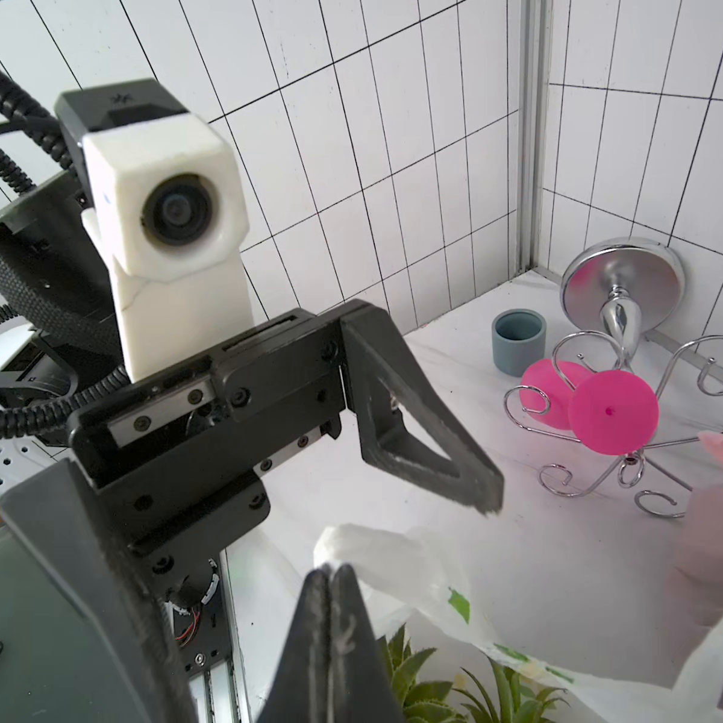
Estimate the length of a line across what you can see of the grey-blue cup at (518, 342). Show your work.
Real size ≈ 7.8 cm
Endpoints: (491, 341), (545, 344)
Apparent size = sqrt((545 - 491)^2 + (344 - 341)^2) = 54 px
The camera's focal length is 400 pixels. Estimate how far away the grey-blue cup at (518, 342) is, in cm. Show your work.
Depth = focal length * real size / apparent size = 400 * 7.8 / 54 = 57.8 cm
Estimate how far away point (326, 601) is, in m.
0.080
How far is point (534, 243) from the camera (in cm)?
82.5
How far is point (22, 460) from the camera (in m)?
0.388
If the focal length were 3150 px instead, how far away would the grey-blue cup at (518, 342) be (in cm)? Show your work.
Depth = focal length * real size / apparent size = 3150 * 7.8 / 54 = 455.0 cm
